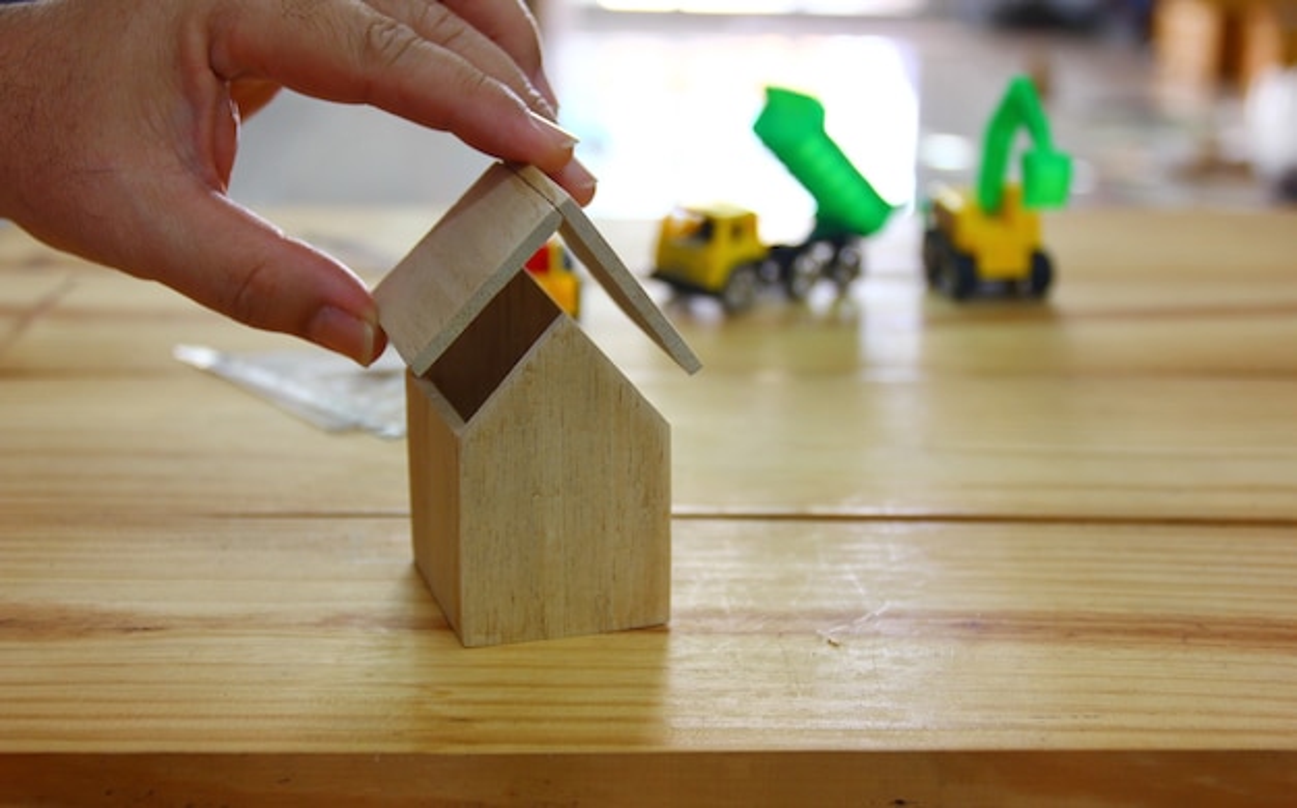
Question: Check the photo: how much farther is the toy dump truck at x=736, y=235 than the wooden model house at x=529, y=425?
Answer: ~342 mm

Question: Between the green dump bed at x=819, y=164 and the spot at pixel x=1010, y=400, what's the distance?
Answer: ~184 mm

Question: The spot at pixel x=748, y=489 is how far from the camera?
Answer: ~767 mm

